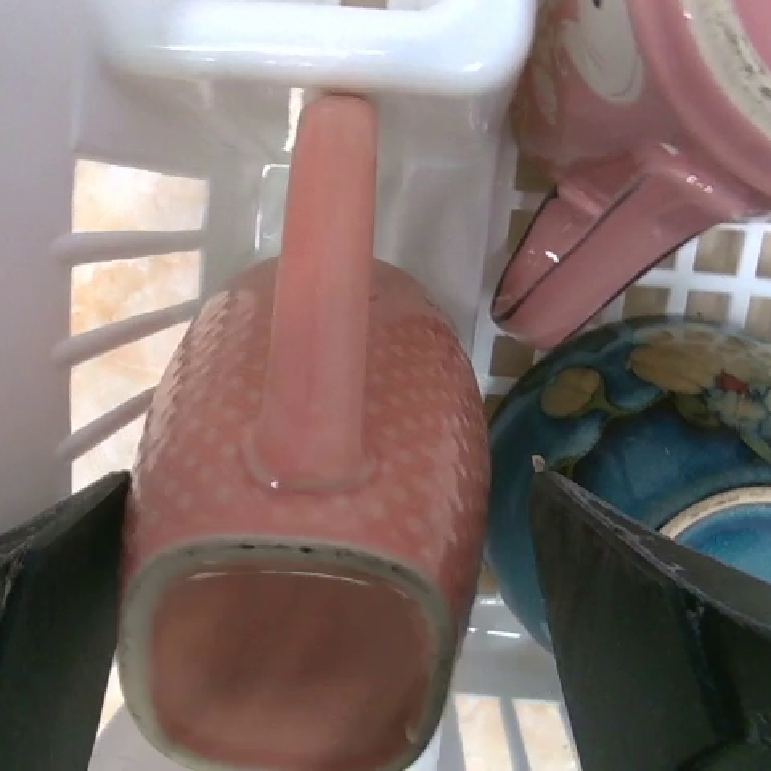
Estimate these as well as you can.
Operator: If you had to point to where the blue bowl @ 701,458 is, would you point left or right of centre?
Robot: right
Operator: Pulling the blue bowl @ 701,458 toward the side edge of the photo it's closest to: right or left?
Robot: right
